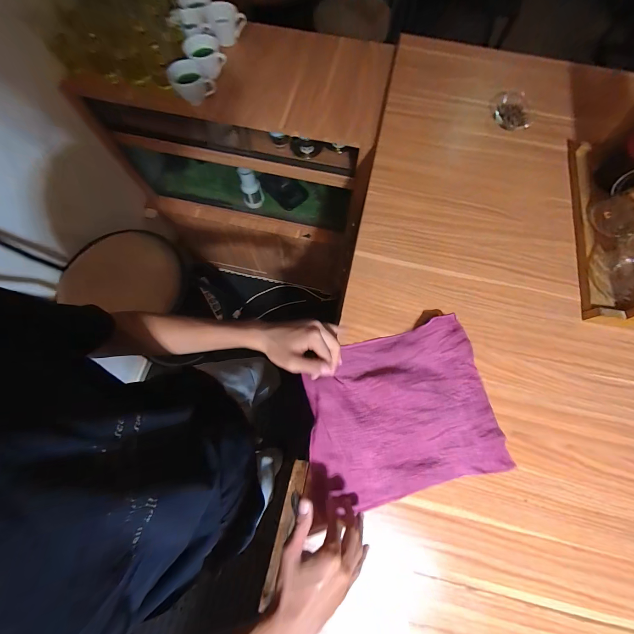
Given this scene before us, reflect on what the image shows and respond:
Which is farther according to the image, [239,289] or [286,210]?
[239,289]

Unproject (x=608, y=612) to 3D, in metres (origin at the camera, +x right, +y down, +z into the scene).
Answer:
(0.454, 0.460, 0.432)

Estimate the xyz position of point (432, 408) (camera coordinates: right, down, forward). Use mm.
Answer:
(202, 161, 486)

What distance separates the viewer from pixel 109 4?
692 mm

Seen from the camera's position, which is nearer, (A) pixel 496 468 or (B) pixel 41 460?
(B) pixel 41 460

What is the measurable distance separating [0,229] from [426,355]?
108.2 cm

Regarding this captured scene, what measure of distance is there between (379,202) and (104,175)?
3.453 feet

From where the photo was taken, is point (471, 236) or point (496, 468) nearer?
point (496, 468)

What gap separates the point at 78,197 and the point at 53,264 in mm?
412

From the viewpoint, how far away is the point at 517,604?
435 mm

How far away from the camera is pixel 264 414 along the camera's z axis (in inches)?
59.08

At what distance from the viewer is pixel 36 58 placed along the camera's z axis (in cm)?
73.8

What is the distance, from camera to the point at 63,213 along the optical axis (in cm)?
110.0

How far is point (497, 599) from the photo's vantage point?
0.44 m

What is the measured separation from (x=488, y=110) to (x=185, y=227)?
1.19 m

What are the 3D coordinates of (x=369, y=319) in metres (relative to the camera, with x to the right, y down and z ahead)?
(0.107, 0.006, 0.564)

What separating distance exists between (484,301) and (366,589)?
55.3cm

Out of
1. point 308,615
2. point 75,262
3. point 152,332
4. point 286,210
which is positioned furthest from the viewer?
point 286,210

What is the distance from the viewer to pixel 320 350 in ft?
1.37

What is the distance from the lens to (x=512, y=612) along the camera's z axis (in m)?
0.43

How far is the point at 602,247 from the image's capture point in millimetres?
598

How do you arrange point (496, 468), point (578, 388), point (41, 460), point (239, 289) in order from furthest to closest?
point (239, 289), point (578, 388), point (496, 468), point (41, 460)

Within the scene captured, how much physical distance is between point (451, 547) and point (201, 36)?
129.5 centimetres
